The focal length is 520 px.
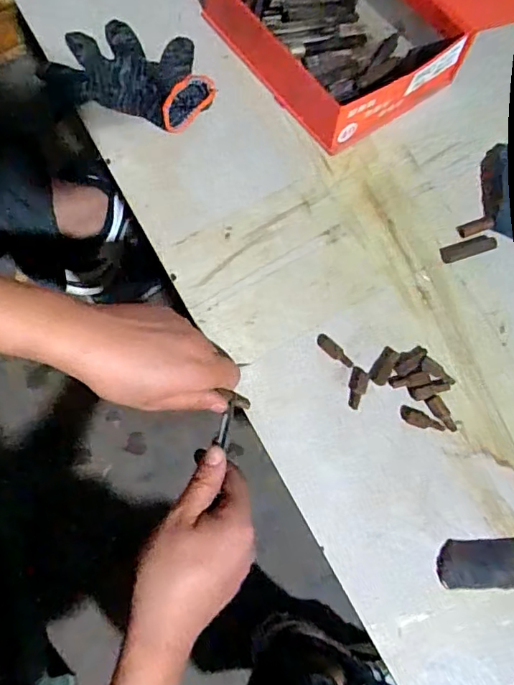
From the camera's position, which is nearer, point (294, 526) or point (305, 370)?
point (305, 370)

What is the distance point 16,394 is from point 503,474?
2.425ft

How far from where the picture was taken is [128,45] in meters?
0.523

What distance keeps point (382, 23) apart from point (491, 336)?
1.054ft

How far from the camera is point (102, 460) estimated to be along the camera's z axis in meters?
0.839

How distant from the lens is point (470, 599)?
1.210ft

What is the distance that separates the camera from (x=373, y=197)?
46.3 centimetres

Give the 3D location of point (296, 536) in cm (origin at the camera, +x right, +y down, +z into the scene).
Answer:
(6.0, 29.0, 78.7)

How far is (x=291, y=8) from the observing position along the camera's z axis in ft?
1.631

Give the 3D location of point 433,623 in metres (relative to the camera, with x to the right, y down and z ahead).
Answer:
(0.123, 0.196, 0.365)

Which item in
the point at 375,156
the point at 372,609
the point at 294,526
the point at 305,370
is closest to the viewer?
the point at 372,609

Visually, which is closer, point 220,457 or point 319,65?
point 220,457

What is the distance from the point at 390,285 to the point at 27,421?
0.653 metres

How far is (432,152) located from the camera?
0.482 meters

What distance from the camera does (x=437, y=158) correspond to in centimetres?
47.9

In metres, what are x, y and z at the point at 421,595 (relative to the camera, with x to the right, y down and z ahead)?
(0.116, 0.179, 0.371)

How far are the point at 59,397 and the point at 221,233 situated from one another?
547 mm

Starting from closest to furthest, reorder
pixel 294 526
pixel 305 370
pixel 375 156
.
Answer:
pixel 305 370 → pixel 375 156 → pixel 294 526

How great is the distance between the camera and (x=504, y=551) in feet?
1.238

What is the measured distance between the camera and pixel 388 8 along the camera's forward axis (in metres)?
0.502

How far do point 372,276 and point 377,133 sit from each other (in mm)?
143

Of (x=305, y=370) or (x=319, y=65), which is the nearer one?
(x=305, y=370)

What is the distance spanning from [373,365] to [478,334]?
0.091 m
